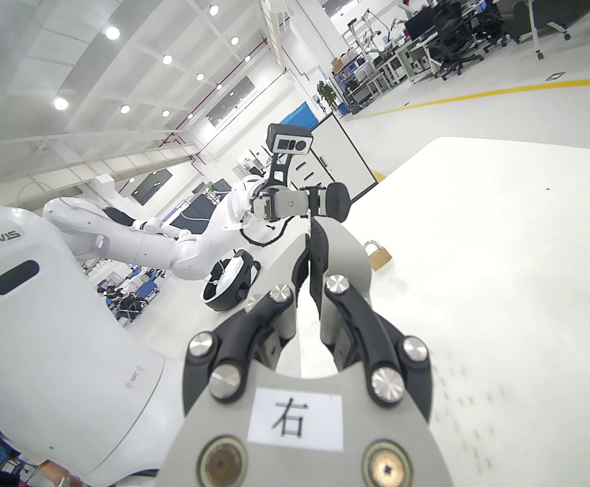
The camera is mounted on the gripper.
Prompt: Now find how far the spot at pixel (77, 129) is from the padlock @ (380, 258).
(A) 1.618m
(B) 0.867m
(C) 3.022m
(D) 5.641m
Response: (D)

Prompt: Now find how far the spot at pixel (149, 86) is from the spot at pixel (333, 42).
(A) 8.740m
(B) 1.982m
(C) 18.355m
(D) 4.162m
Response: (D)

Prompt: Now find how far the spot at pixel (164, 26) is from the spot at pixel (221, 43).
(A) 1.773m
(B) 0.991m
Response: (A)

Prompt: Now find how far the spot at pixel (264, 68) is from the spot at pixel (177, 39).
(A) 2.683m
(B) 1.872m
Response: (A)

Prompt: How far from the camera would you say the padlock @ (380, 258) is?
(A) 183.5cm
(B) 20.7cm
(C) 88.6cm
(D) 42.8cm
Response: (D)

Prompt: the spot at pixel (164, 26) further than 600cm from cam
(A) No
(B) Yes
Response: (A)

